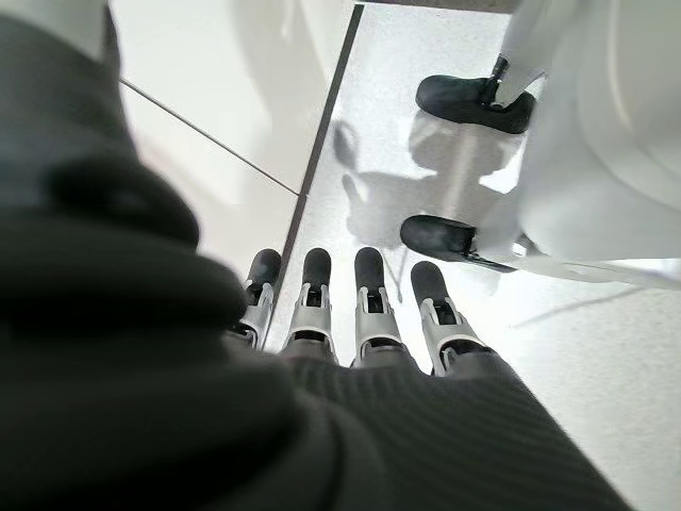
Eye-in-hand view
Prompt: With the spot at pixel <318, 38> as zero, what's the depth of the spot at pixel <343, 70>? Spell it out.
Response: fourteen centimetres

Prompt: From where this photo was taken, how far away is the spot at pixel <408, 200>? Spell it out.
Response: fifty-three centimetres

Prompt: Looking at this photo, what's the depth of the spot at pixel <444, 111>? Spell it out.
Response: fifty-one centimetres

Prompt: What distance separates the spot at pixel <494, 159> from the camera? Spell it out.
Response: fifty centimetres

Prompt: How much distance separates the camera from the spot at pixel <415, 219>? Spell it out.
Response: fifty centimetres

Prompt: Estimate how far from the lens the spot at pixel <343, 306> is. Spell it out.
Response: fifty-five centimetres

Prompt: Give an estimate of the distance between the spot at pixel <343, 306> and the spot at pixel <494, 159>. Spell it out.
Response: thirty-four centimetres

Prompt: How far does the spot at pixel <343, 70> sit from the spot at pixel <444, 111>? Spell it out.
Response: twenty centimetres

